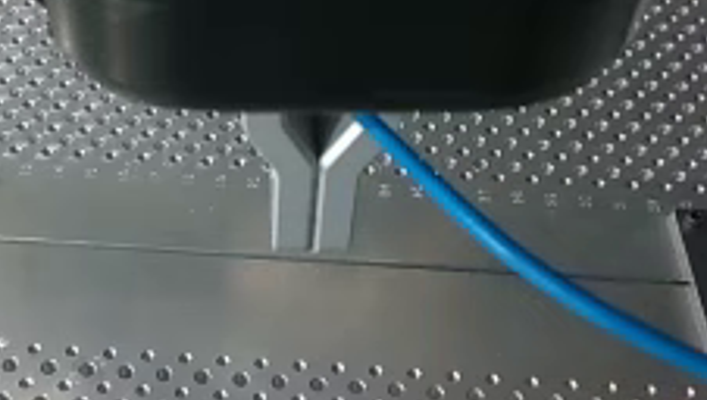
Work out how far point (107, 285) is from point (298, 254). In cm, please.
Approx. 10.9 cm
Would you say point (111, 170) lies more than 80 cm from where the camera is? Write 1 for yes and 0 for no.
0
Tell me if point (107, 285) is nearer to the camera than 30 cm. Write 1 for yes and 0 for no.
0
